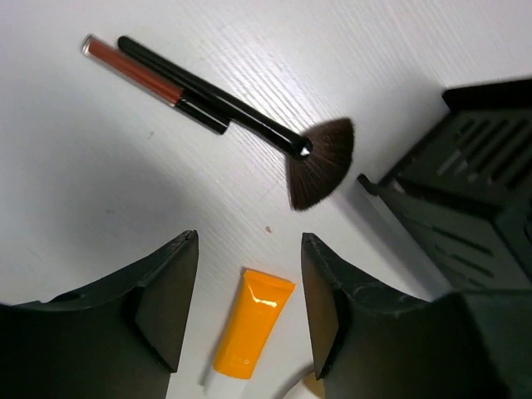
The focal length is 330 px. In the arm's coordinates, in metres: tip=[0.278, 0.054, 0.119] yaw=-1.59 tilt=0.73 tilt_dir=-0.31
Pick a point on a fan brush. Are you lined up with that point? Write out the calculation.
Fan brush: at (320, 162)
Where the gripper would land if lowered vertically: (218, 197)
Offset right in the picture ≈ 0.079 m
Offset up in the picture ≈ 0.027 m
Picture right, in the arm's axes = (cos(yaw), sin(yaw)) = (cos(-1.59), sin(-1.59)) = (-0.019, -1.000)
Picture up, in the arm's axes = (-sin(yaw), cos(yaw)) = (1.000, -0.019)
Move = offset right * picture right + offset up * picture up = 0.079 * (-0.019, -1.000) + 0.027 * (1.000, -0.019) = (0.025, -0.080) m
Target = tip + move = (0.278, 0.054) + (0.025, -0.080) = (0.303, -0.026) m
Length of the move = sqrt(0.025^2 + (-0.080)^2) = 0.084 m
Lined up (within 0.02 m)? 0.084 >= 0.02, so no
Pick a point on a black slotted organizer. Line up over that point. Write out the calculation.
Black slotted organizer: at (465, 191)
Where the gripper would land if lowered vertically: (218, 197)
Offset right in the picture ≈ 0.126 m
Offset up in the picture ≈ 0.016 m
Picture right, in the arm's axes = (cos(yaw), sin(yaw)) = (cos(-1.59), sin(-1.59)) = (-0.019, -1.000)
Picture up, in the arm's axes = (-sin(yaw), cos(yaw)) = (1.000, -0.019)
Move = offset right * picture right + offset up * picture up = 0.126 * (-0.019, -1.000) + 0.016 * (1.000, -0.019) = (0.014, -0.126) m
Target = tip + move = (0.278, 0.054) + (0.014, -0.126) = (0.292, -0.072) m
Length of the move = sqrt(0.014^2 + (-0.126)^2) = 0.127 m
Lined up already (within 0.02 m)? 0.127 >= 0.02, so no
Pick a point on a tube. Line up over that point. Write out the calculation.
Tube: at (251, 328)
Where the gripper would land if lowered vertically: (218, 197)
Offset right in the picture ≈ 0.023 m
Offset up in the picture ≈ -0.110 m
Picture right, in the arm's axes = (cos(yaw), sin(yaw)) = (cos(-1.59), sin(-1.59)) = (-0.019, -1.000)
Picture up, in the arm's axes = (-sin(yaw), cos(yaw)) = (1.000, -0.019)
Move = offset right * picture right + offset up * picture up = 0.023 * (-0.019, -1.000) + (-0.110) * (1.000, -0.019) = (-0.110, -0.021) m
Target = tip + move = (0.278, 0.054) + (-0.110, -0.021) = (0.168, 0.033) m
Length of the move = sqrt((-0.110)^2 + (-0.021)^2) = 0.112 m
Lined up already (within 0.02 m)? 0.112 >= 0.02, so no
